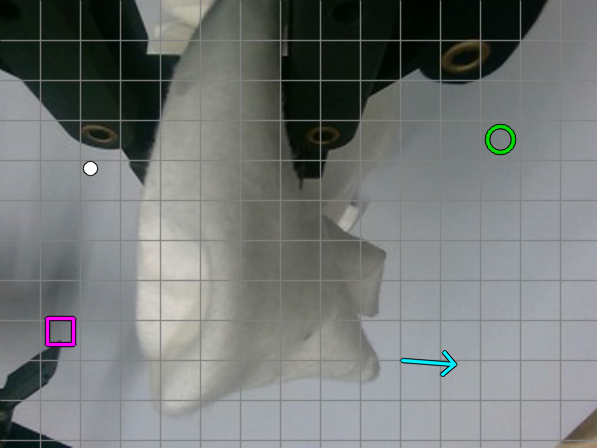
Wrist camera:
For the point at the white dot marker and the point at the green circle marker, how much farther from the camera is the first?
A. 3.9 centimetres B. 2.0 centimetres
A.
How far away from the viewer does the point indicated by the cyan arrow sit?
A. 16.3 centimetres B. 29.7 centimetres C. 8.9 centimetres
B.
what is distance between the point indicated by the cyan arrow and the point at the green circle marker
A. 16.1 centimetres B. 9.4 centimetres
A.
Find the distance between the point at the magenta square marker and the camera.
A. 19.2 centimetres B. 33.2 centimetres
B.
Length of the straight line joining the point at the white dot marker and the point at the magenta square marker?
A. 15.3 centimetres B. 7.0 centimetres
A.
